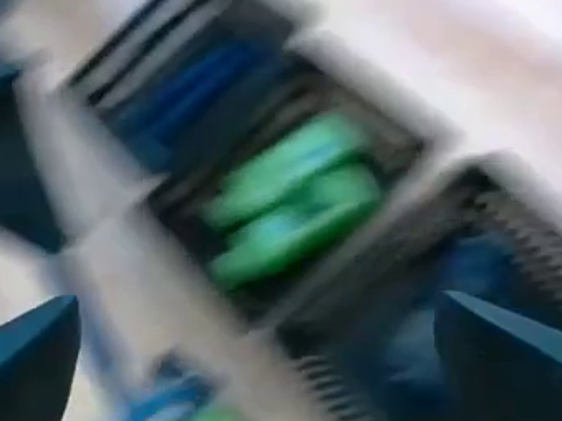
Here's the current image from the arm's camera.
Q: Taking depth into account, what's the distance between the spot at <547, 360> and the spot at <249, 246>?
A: 10 inches
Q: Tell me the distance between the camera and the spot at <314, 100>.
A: 15 inches
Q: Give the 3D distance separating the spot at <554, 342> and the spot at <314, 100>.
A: 12 inches
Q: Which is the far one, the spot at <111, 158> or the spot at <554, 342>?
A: the spot at <111, 158>
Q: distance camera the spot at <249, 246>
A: 13 inches
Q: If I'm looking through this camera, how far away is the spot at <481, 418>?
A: 4 inches
